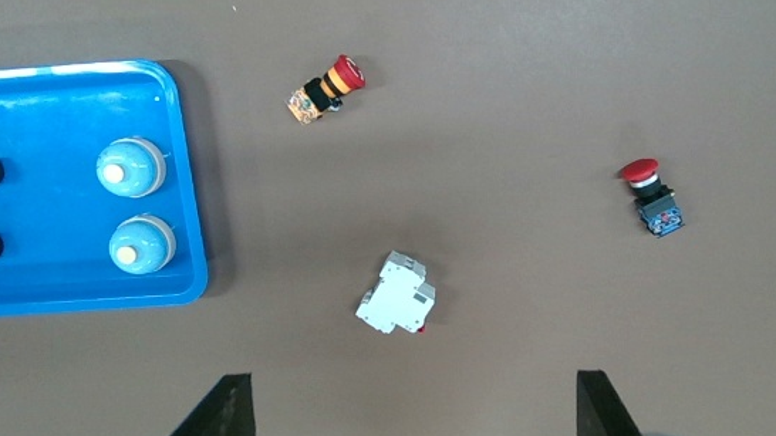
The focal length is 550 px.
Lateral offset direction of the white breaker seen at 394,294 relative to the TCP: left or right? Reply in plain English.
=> Horizontally, the white breaker seen at 394,294 is offset from the gripper to the left.
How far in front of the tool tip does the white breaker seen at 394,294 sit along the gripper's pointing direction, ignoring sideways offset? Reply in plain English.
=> The approach depth from the fingertips to the white breaker seen at 394,294 is about 41.3 cm.
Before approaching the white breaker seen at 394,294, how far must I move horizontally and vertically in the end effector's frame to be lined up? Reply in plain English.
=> The sideways and vertical offset from the gripper's axis to the white breaker seen at 394,294 is 4.6 cm left and 10.8 cm down.
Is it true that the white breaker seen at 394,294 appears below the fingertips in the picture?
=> No.
